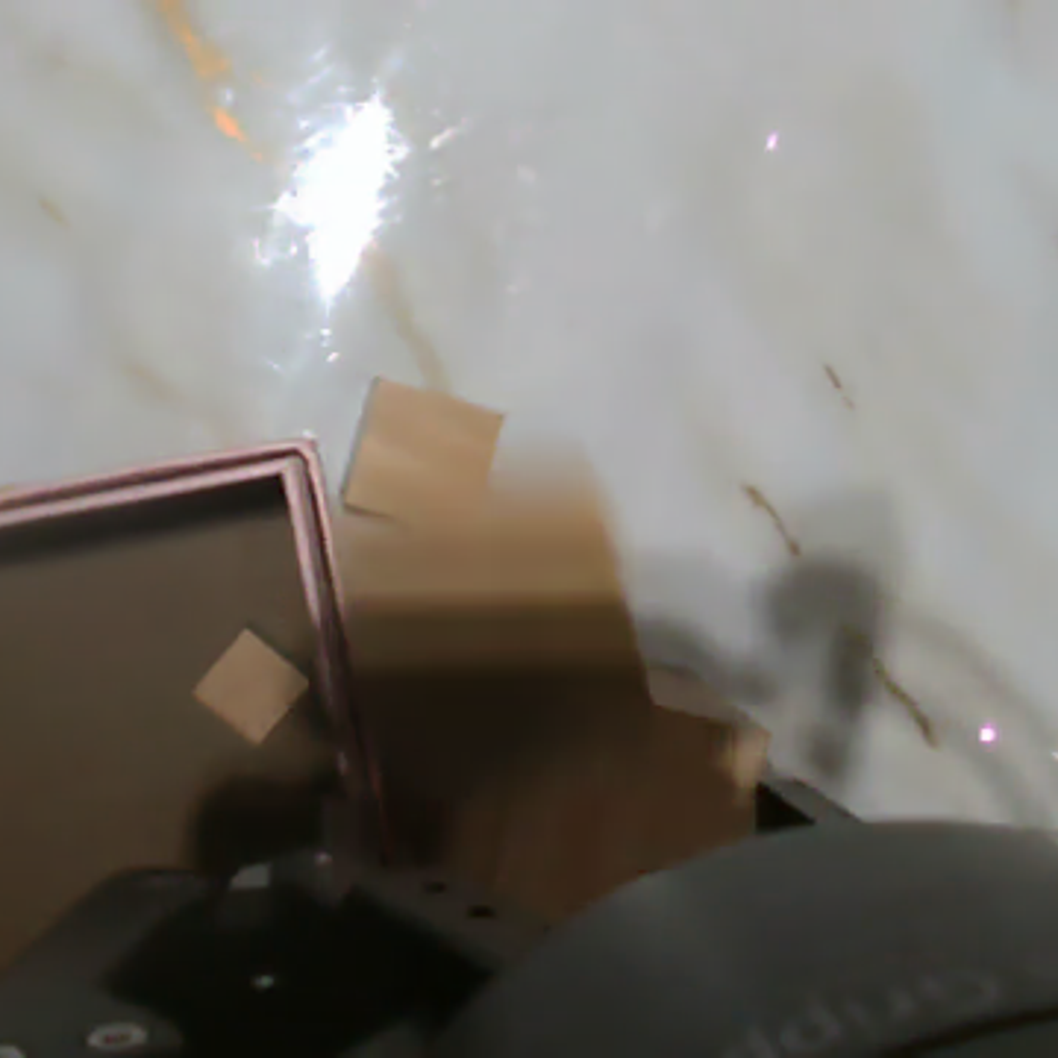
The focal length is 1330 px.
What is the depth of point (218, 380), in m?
0.324
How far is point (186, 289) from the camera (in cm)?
32.2
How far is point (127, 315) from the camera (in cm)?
32.2
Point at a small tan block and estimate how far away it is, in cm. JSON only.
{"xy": [251, 689], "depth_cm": 30.6}
